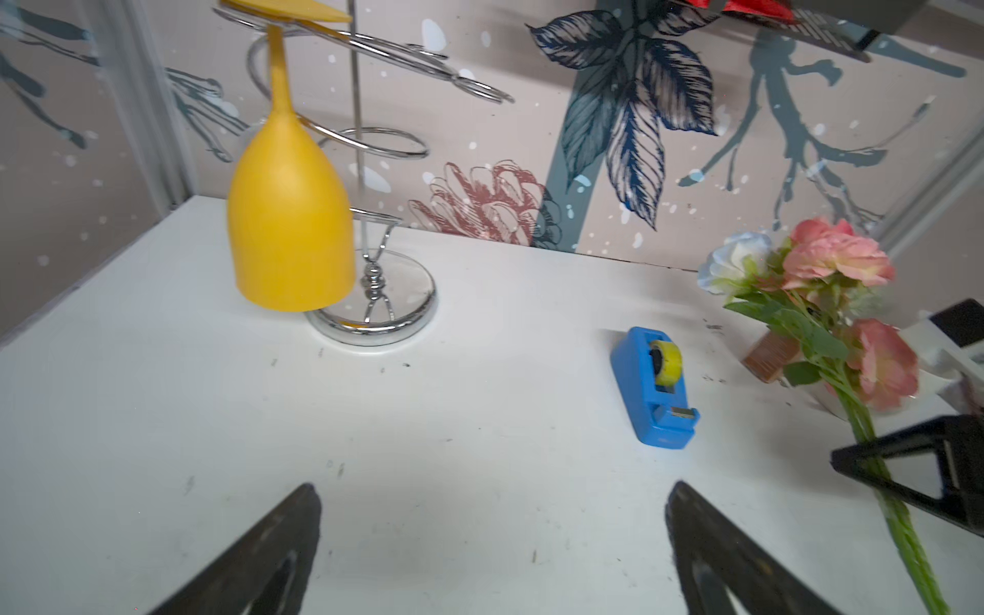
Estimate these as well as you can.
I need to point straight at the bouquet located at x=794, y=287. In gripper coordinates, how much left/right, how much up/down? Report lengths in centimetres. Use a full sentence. The sideways and vertical offset from the gripper's axis to the bouquet located at x=794, y=287 is 28.2 cm to the right and 4.6 cm down.
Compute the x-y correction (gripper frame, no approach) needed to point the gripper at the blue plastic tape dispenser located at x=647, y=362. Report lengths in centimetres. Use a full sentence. In the tool frame, pointing the fingers straight at the blue plastic tape dispenser located at x=647, y=362 calls for a shift of 16.9 cm to the right and 13.4 cm down.
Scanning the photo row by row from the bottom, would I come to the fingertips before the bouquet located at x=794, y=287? Yes.
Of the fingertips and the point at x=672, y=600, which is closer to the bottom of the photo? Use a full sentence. The point at x=672, y=600 is closer to the bottom edge than the fingertips.
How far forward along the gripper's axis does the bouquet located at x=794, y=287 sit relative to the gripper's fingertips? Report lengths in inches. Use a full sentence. Depth-wise, along the approach, the bouquet located at x=794, y=287 lies in front of the fingers by 9.0 in.
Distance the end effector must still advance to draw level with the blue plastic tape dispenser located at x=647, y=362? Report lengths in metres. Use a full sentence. Along the gripper's pointing direction, the blue plastic tape dispenser located at x=647, y=362 lies ahead of the fingertips by 0.241 m.
